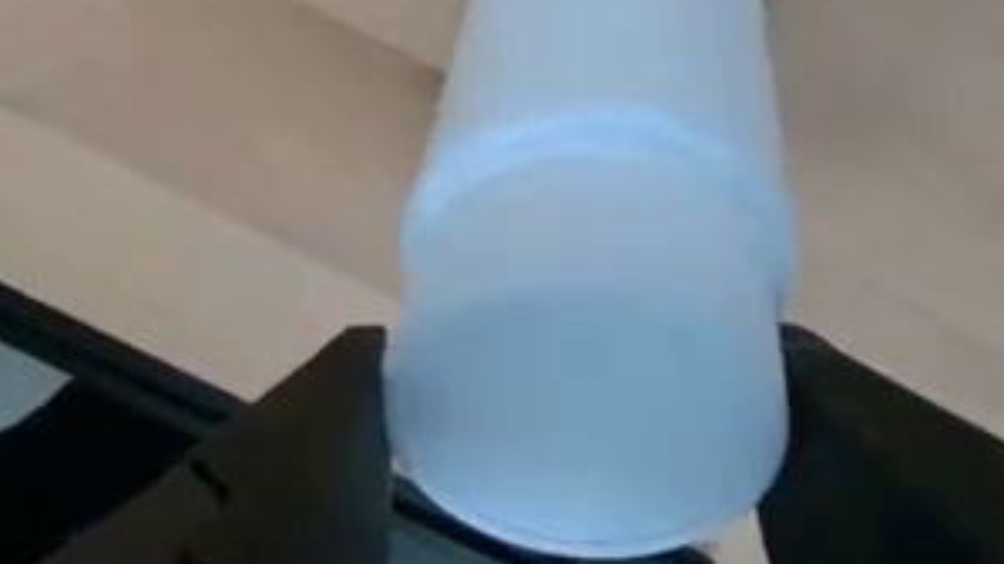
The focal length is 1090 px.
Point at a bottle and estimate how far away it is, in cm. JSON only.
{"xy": [589, 233], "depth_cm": 9.3}
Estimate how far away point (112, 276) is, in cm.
20.7
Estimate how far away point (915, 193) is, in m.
0.152
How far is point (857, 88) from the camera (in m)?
0.145
